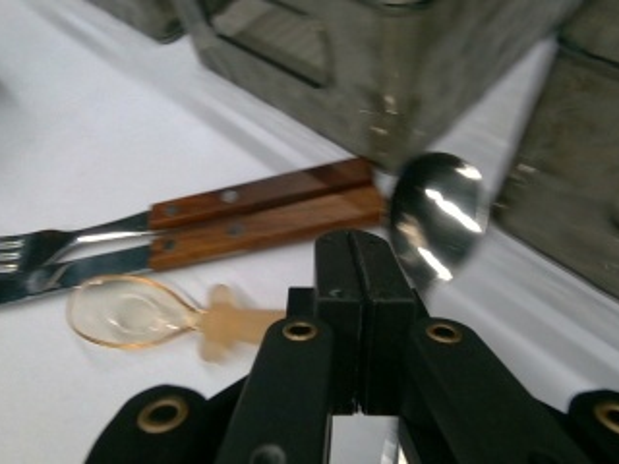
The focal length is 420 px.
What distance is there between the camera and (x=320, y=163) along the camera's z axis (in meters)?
0.192

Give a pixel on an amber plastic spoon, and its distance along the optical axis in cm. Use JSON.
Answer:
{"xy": [136, 314], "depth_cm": 16.4}

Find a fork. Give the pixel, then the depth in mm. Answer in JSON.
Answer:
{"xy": [2, 248], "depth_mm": 190}

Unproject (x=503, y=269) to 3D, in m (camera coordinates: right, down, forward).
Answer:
(0.072, 0.014, 0.155)

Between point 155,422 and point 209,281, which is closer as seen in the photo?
point 155,422

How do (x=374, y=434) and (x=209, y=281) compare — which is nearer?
(x=374, y=434)

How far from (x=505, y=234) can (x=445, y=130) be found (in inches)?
2.21

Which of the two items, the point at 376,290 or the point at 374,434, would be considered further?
the point at 374,434

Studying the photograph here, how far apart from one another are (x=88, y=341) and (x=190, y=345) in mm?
43

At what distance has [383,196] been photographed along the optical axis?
0.179m

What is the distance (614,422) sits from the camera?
2.19 inches

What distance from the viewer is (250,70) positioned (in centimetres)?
20.8

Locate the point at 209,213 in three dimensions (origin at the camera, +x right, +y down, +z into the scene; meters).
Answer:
(-0.042, -0.008, 0.175)

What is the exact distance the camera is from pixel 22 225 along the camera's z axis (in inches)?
7.86

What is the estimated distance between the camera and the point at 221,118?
0.218 m

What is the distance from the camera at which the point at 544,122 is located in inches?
4.67

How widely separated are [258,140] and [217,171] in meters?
0.025

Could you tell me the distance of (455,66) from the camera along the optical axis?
0.160m

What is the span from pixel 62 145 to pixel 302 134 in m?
0.133
